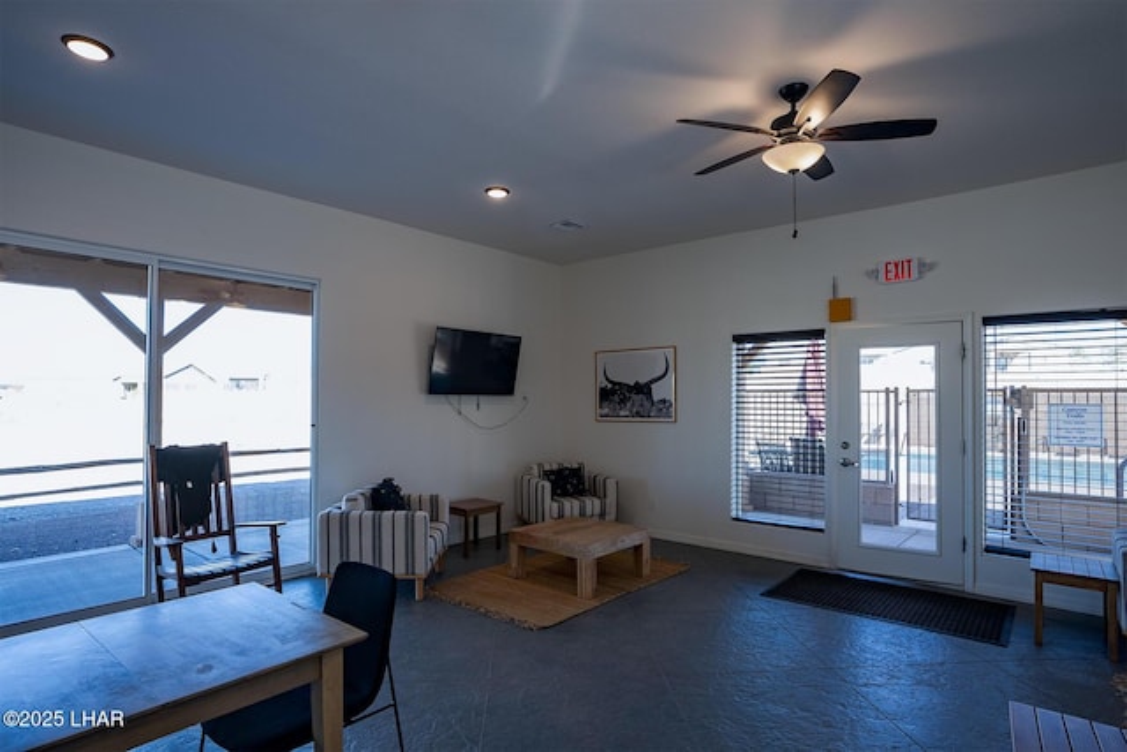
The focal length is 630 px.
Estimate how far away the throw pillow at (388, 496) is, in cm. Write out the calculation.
Edges: (369, 495), (405, 495)
Physical size: about 27.9 cm
Size in pixels = 405 - 369 = 36 px
Depth = focal length * physical size / size in pixels = 630 * 27.9 / 36 = 488.2 cm
